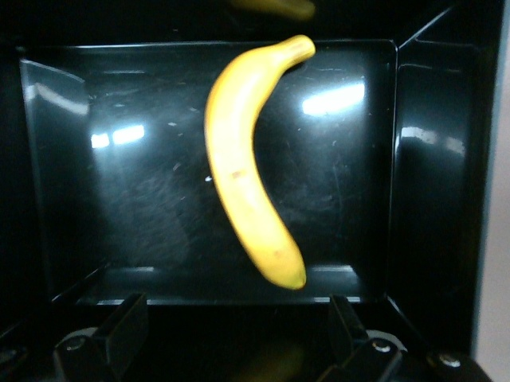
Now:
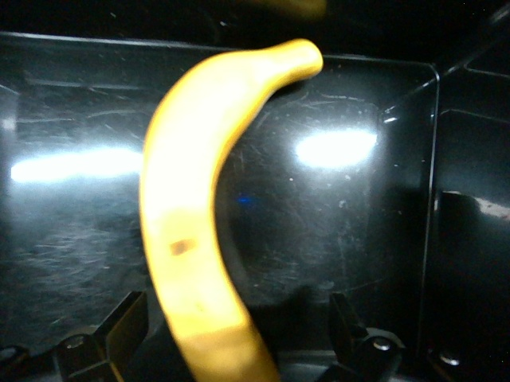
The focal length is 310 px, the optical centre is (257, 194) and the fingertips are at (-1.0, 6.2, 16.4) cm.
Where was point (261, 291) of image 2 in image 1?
[284, 205]
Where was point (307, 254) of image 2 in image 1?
[313, 178]
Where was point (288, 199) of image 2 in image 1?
[298, 143]
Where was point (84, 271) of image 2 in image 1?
[168, 202]
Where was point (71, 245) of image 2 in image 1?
[158, 186]
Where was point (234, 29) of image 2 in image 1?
[255, 30]
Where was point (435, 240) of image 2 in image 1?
[397, 163]
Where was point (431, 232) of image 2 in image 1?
[395, 158]
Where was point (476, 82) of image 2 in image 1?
[424, 48]
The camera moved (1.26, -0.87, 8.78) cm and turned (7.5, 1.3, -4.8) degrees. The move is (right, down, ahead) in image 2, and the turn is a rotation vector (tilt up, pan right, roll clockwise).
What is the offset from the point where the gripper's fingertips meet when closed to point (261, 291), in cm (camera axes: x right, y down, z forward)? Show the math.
In image 1: (284, 205)
Lens distortion: small
With the camera's turn undone = (284, 205) rotated by (-7.5, -1.3, 4.8) degrees = (275, 248)
Shift in y = 248 - 291 = -43 px
Pixels from centre = 248 - 194 = 54 px
Depth = (focal length * move down - pixels from centre * move ahead) / shift = (310 * (-0.87) - 54 * 8.78) / (-43) = (-269.7 - 474.12) / (-43) = -743.82 / (-43) = 17.3 cm
Right of the camera = (x - centre x) * depth / focal length = (261 - 257) * 17.3 / 310 = 0.2 cm
Down from the camera = (y - centre y) * depth / focal length = (291 - 194) * 17.3 / 310 = 5.4 cm
From the fingertips = (right, down, depth) - fingertips = (0.2, 5.4, 17.3) - (-1.0, 6.2, 16.4) = (1.2, -0.8, 0.9) cm
Would the fingertips close on that exact spot? maybe
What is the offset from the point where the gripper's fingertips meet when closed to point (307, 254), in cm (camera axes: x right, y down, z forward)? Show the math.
In image 1: (313, 178)
Lens distortion: small
With the camera's turn undone = (313, 178) rotated by (-7.5, -1.3, 4.8) degrees = (305, 223)
Shift in y = 223 - 254 = -31 px
Pixels from centre = 223 - 194 = 29 px
Depth = (focal length * move down - pixels from centre * move ahead) / shift = (310 * (-0.87) - 29 * 8.78) / (-31) = (-269.7 - 254.62) / (-31) = -524.32 / (-31) = 16.9 cm
Right of the camera = (x - centre x) * depth / focal length = (307 - 257) * 16.9 / 310 = 2.7 cm
Down from the camera = (y - centre y) * depth / focal length = (254 - 194) * 16.9 / 310 = 3.3 cm
From the fingertips = (right, down, depth) - fingertips = (2.7, 3.3, 16.9) - (-1.0, 6.2, 16.4) = (3.7, -2.9, 0.5) cm
Would the fingertips close on that exact spot? no
